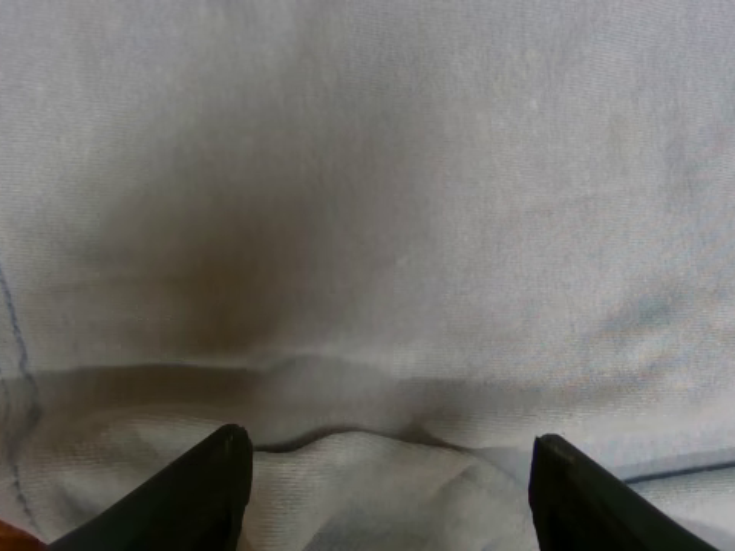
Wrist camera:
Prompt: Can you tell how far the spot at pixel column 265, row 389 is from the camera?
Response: 0.133 metres.

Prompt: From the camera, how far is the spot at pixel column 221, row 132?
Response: 0.127 metres.

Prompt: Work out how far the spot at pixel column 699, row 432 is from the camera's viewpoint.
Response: 0.137 metres.

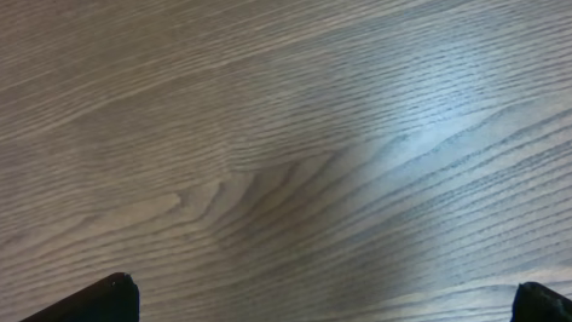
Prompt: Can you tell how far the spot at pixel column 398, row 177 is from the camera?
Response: 0.289 metres.

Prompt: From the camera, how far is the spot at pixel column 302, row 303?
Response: 0.306 metres.

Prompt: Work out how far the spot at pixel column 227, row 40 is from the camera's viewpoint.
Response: 0.319 metres.

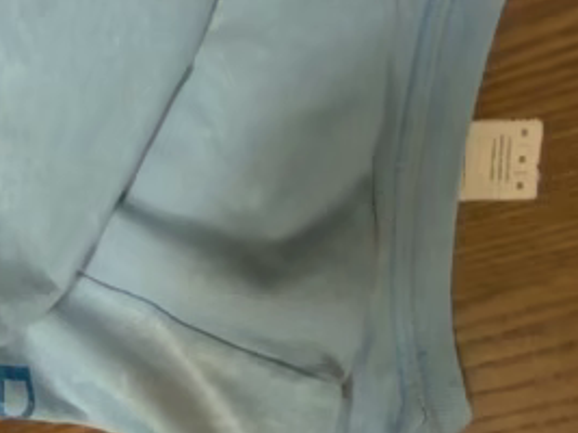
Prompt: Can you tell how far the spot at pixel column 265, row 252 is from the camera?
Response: 0.255 metres.

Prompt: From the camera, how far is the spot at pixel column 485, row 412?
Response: 0.273 metres.

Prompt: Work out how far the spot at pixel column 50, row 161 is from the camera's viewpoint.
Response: 0.246 metres.

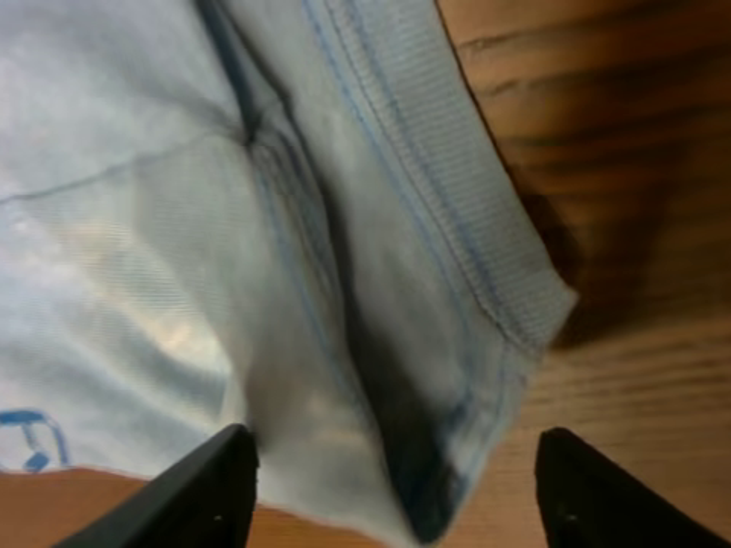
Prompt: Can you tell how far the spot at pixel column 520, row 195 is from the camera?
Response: 0.093 metres.

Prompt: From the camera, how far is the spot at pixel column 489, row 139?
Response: 0.088 metres.

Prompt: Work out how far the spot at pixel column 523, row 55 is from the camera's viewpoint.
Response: 0.081 metres.

